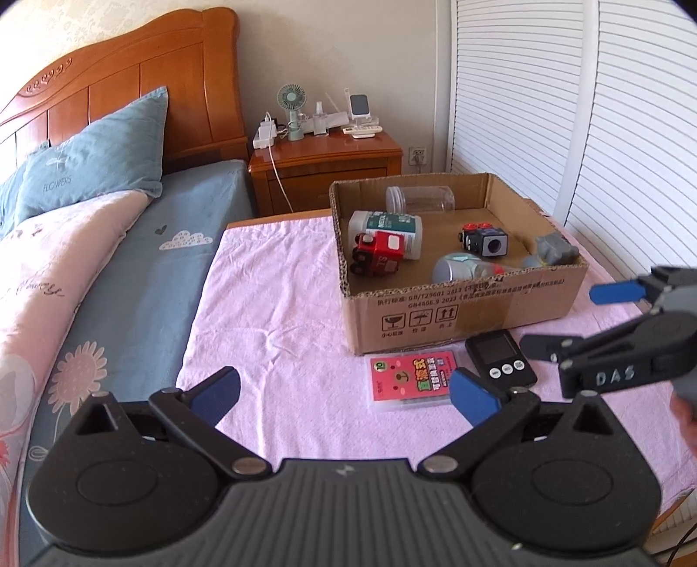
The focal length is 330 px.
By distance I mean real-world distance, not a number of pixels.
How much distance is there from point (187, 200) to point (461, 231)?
0.733 m

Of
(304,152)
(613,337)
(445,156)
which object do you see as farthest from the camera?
(445,156)

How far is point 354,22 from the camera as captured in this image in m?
0.919

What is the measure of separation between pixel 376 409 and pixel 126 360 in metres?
0.385

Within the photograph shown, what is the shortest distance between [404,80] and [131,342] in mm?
1298

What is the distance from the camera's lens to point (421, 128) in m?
1.260

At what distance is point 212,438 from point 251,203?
1.008 m

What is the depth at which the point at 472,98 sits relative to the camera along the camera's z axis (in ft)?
3.252

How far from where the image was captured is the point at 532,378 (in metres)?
0.256

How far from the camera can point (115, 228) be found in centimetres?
63.6

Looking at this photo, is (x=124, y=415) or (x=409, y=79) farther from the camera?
(x=409, y=79)

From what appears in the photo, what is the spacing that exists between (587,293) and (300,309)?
1.193 feet

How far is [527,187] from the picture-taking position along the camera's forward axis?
0.820 metres

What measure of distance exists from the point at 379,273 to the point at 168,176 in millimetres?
978

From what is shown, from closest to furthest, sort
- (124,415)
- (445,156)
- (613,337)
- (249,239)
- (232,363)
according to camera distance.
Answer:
(124,415) → (613,337) → (232,363) → (249,239) → (445,156)

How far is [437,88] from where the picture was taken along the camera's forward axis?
112.8 centimetres

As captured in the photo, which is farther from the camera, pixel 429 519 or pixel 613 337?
pixel 613 337

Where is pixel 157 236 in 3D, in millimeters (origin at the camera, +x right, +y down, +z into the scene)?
(-444, -133, 667)

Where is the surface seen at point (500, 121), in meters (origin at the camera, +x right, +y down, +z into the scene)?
(0.501, -0.557, 0.864)

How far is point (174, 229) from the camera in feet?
2.249

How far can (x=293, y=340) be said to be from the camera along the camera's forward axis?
12.67 inches

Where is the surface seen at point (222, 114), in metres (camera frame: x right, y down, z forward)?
(-0.417, -0.603, 0.927)

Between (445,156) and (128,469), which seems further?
(445,156)
